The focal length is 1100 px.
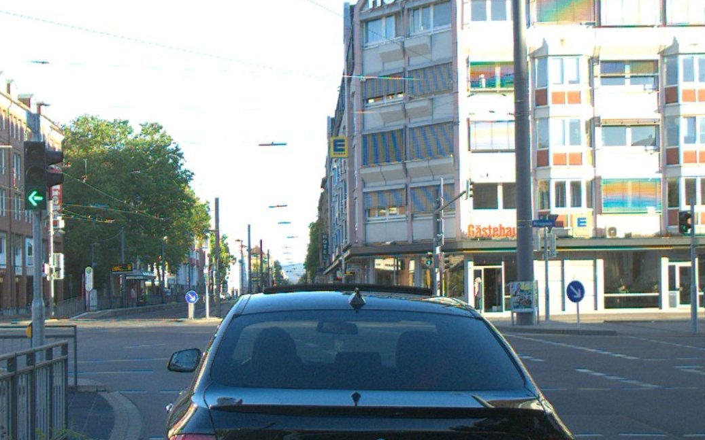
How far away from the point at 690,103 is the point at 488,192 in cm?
1178

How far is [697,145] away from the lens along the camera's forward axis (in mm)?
58799

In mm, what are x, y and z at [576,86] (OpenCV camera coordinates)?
(11440, -6499, 58252)

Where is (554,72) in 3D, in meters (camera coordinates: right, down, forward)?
(10.30, -7.19, 58.12)

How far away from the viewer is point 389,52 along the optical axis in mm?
60290

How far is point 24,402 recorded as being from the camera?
324 inches

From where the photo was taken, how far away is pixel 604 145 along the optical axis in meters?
64.3

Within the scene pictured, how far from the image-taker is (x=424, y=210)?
2311 inches

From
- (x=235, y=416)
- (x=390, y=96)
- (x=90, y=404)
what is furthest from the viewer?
(x=390, y=96)

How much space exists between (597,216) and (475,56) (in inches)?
399

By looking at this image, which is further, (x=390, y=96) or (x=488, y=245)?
(x=390, y=96)

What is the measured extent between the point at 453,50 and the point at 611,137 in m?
12.3

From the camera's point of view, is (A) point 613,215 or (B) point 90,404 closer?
(B) point 90,404

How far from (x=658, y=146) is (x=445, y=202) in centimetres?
1146

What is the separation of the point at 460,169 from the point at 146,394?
43282 millimetres

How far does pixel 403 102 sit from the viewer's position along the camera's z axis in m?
59.9

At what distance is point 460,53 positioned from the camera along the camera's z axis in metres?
57.6

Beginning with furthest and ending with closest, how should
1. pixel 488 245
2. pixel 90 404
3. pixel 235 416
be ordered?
pixel 488 245
pixel 90 404
pixel 235 416

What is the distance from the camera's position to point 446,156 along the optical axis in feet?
188

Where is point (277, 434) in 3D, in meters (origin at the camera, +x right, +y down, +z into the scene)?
(-0.26, 0.72, 3.81)

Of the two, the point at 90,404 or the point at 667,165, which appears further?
the point at 667,165

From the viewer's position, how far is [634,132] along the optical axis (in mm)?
62815

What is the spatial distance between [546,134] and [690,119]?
7566 mm
